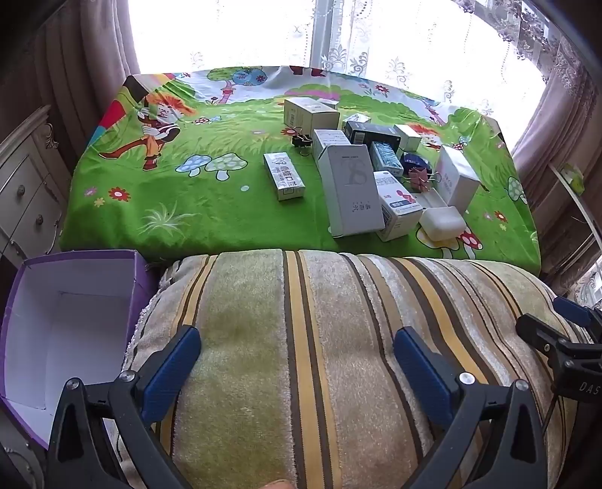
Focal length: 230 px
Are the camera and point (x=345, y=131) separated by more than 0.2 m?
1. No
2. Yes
2
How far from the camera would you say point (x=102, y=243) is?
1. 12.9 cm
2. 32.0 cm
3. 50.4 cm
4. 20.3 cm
4
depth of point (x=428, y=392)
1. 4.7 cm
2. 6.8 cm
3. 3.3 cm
2
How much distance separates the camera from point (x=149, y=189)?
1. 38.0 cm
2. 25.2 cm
2
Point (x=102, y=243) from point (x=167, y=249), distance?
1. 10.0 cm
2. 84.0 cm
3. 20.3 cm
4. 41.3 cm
1
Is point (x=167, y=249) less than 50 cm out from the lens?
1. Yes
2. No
1
